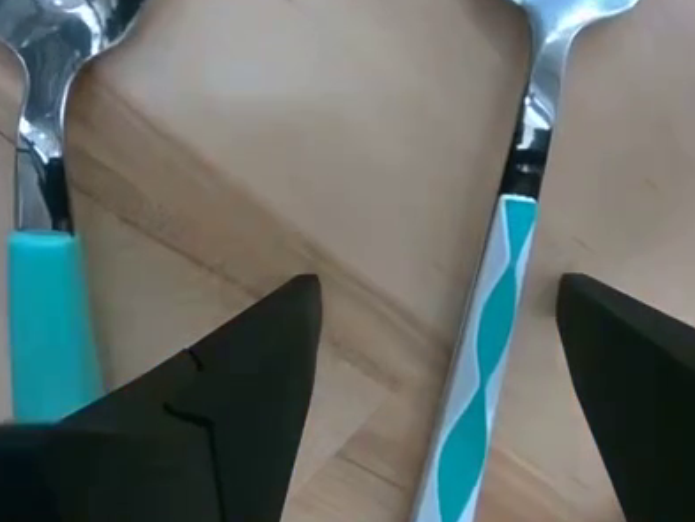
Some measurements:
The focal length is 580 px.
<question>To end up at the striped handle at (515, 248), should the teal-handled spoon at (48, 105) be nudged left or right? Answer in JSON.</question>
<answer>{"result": "right"}</answer>
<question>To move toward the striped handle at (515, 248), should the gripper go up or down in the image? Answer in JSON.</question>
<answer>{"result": "up"}</answer>
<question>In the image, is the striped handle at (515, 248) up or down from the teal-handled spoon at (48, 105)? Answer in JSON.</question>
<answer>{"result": "down"}</answer>
